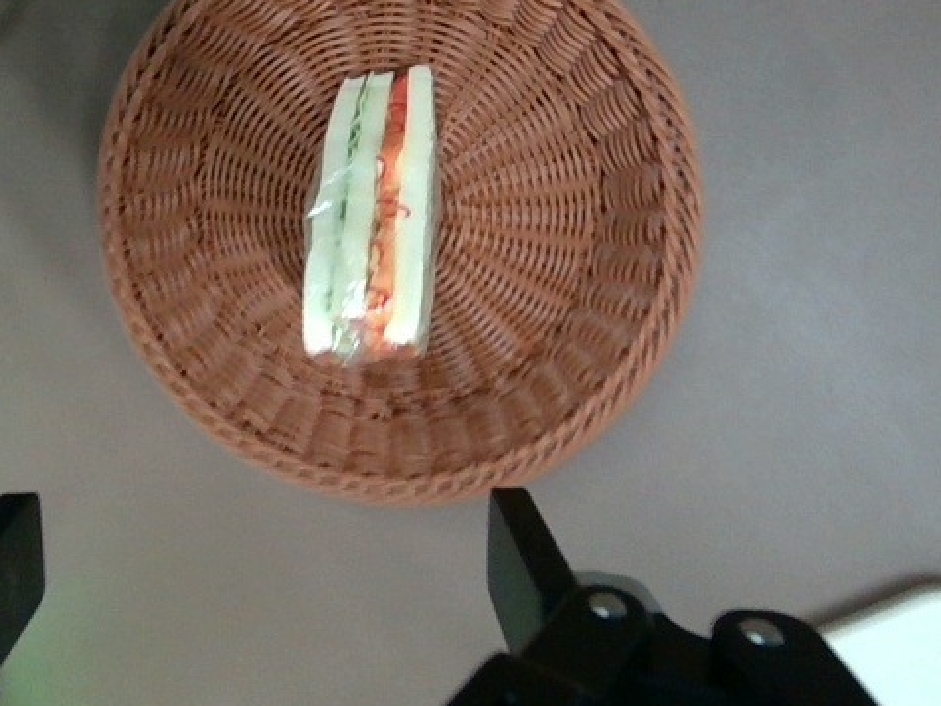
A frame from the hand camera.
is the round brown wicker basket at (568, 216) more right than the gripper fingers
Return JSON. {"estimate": true}
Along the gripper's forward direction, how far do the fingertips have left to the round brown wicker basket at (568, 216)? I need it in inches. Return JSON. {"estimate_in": 9.6}
